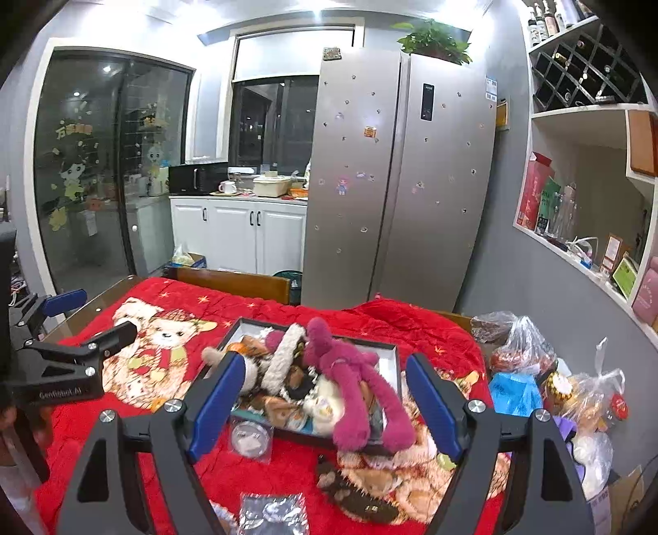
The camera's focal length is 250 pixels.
Operator: distance from camera to the surface at (468,161)?
a: 97.1 cm b: 53.5 cm
Robot: a
Operator: What's the range from the camera to the surface at (333,266)?
a: 51.6 cm b: 84.7 cm c: 139.0 cm d: 228.1 cm
Robot: c
Operator: In this image, is the surface at (421,490) over 60 cm away from the camera?
a: No b: Yes
Robot: a
Operator: what depth is the surface at (378,180) at
a: 182.9 cm b: 112.6 cm c: 69.4 cm d: 42.7 cm
Robot: b
Operator: Do you think the surface at (521,228) or the surface at (195,165) is closer to the camera?
a: the surface at (195,165) b: the surface at (521,228)
Robot: b
Operator: For this image, determine the depth of the surface at (156,157).
a: 81.1 cm b: 160.8 cm
Robot: b
